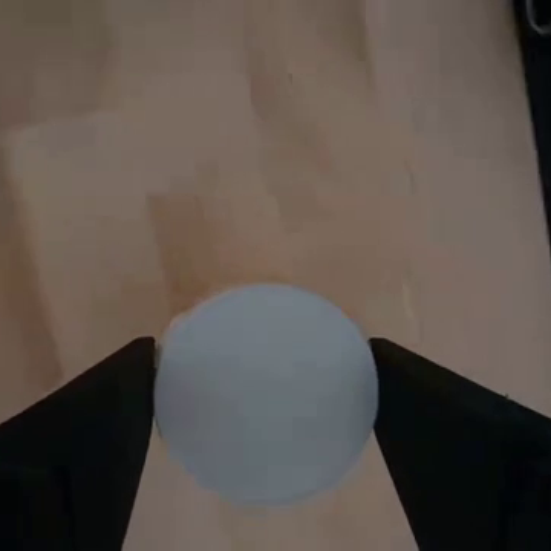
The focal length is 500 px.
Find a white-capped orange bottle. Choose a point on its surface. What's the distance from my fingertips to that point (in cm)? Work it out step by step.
Where the fingertips would meet: pixel (268, 367), depth ≈ 11.0 cm
White-capped orange bottle: pixel (265, 412), depth ≈ 9.6 cm
Ahead = object depth − fingertip depth = 9.6 − 11.0 = -1.4 cm
Right of the fingertips ≈ -0.2 cm
Down from the fingertips ≈ 0.6 cm
Straight-line distance = √(ahead² + right² + down²) = √((-1.4)² + (-0.2)² + 0.6²) = 1.5 cm
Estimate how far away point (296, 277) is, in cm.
19.4
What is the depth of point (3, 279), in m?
0.187
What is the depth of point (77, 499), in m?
0.062
